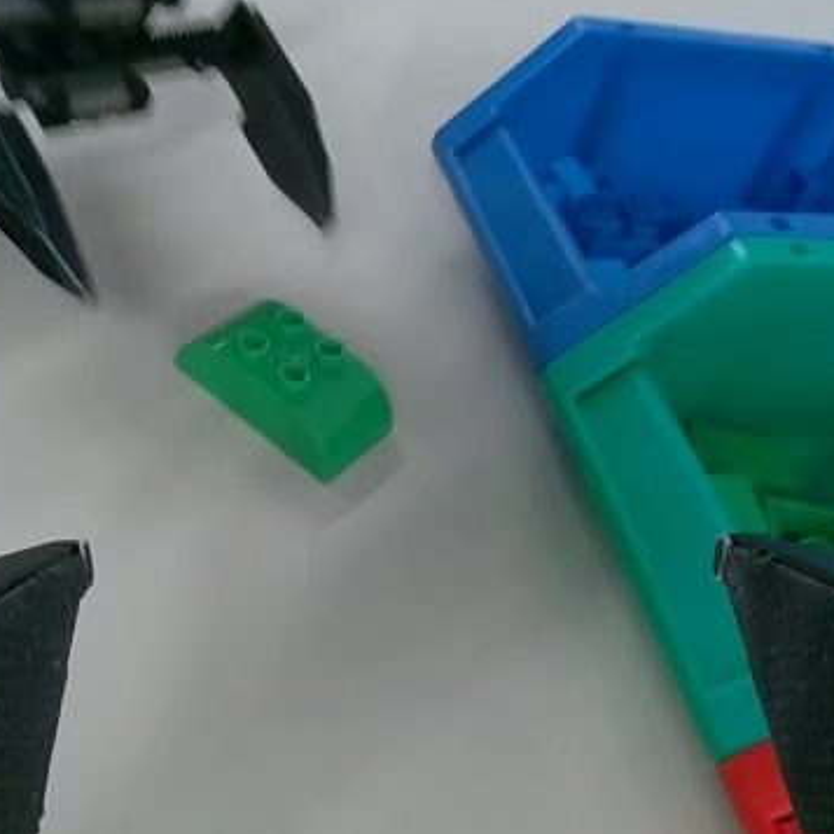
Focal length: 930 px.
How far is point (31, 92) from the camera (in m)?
0.280
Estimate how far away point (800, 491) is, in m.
0.285
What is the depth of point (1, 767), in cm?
7.8
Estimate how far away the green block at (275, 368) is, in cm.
27.1
